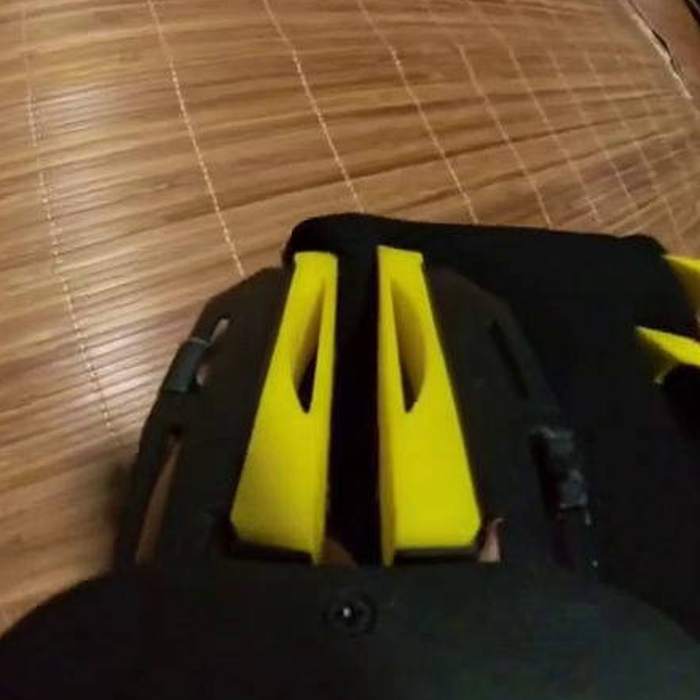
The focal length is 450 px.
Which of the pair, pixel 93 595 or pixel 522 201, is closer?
pixel 93 595

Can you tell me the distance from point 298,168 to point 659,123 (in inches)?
18.68

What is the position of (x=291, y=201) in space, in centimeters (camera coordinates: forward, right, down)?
(22.7, -3.2, -7.8)

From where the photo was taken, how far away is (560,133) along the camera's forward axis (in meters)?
0.33

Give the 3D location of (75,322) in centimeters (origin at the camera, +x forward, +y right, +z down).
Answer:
(17.6, -12.0, -0.8)

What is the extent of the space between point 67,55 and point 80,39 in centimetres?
1.4

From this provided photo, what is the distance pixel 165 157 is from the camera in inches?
7.92

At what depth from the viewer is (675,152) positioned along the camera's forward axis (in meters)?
0.42

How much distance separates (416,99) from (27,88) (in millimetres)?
246

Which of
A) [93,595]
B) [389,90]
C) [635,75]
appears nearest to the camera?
[93,595]

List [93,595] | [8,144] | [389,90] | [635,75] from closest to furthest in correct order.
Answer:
[93,595] → [8,144] → [389,90] → [635,75]

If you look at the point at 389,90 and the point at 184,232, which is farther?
the point at 389,90

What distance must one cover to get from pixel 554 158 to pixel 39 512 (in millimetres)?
408

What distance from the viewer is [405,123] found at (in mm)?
267

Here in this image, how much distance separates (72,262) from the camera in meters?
0.18

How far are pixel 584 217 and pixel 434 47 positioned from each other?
0.18 metres

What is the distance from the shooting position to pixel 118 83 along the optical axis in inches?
7.62

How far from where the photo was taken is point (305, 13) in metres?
0.25

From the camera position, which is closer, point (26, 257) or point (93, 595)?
point (93, 595)

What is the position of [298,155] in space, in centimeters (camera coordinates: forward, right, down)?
(23.2, -2.9, -10.7)

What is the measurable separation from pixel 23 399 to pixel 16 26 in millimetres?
210

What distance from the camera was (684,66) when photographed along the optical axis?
0.52 meters

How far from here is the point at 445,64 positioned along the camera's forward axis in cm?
29.2
